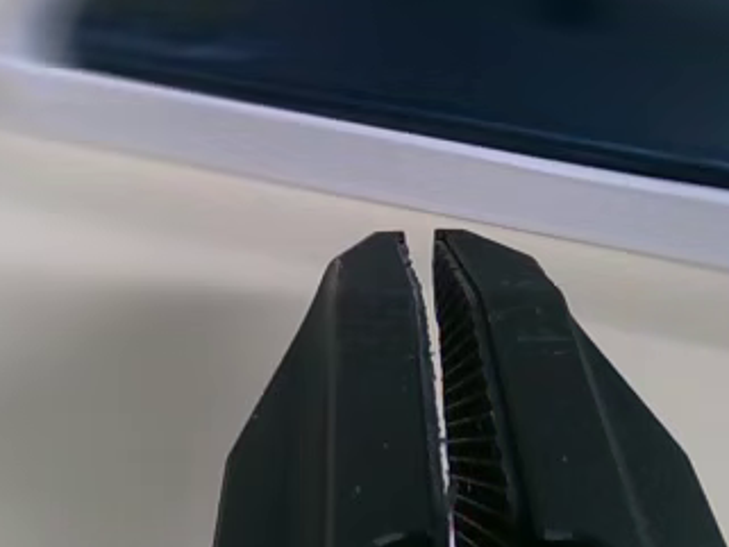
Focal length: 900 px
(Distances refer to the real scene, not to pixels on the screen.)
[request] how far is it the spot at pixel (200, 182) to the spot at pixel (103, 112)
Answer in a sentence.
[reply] The actual distance between the spot at pixel (200, 182) and the spot at pixel (103, 112) is close to 21 millimeters.
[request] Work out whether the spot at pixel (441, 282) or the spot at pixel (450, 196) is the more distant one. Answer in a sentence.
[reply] Of the spot at pixel (441, 282) and the spot at pixel (450, 196), the one with the larger depth is the spot at pixel (450, 196).
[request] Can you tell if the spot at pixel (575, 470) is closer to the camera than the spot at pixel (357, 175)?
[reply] Yes
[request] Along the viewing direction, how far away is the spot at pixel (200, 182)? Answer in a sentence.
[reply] The range from the camera to the spot at pixel (200, 182) is 153 millimeters.
